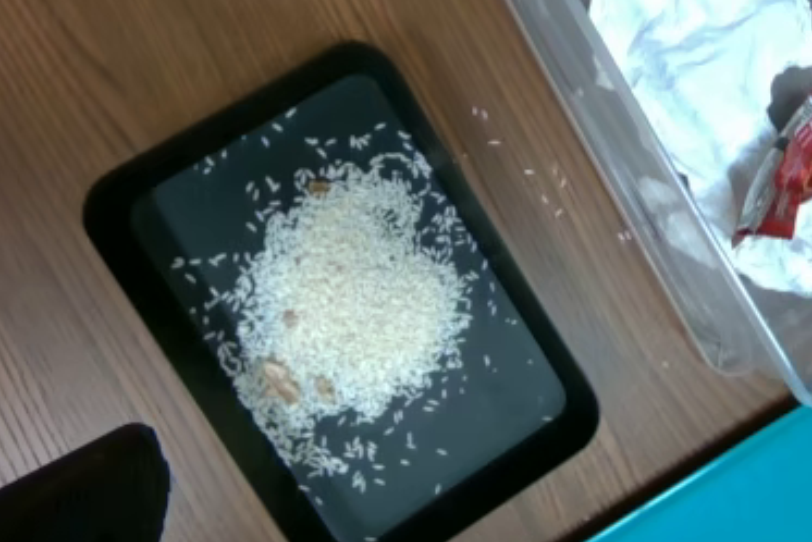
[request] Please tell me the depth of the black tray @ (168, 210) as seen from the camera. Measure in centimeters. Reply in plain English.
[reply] Roughly 40.8 cm.
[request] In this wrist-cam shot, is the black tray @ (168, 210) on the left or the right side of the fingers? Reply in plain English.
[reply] For the black tray @ (168, 210), it's left.
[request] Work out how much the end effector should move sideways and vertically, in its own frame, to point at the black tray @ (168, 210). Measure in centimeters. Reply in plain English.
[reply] It's 19.8 cm to the left and 10.4 cm down in the gripper's frame.
